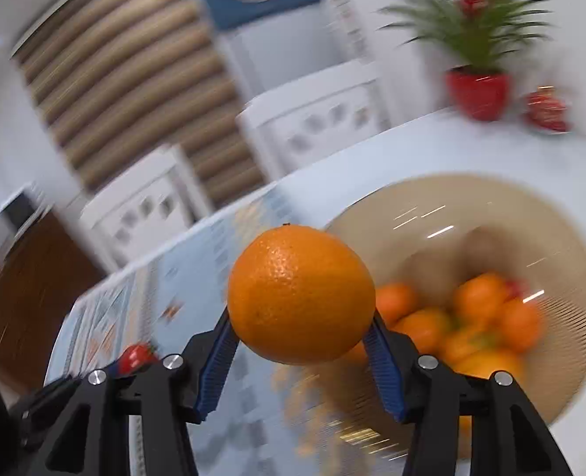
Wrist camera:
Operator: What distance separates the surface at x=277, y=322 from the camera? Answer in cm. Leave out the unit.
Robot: 8.8
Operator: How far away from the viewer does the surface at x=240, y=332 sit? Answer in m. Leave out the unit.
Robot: 0.096
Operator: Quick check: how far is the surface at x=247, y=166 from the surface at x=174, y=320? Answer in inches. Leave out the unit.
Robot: 59.4
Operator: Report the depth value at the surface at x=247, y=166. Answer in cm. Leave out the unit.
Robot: 174.0
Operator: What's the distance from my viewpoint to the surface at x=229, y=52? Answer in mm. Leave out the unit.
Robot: 833
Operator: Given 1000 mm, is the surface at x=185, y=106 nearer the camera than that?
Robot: no
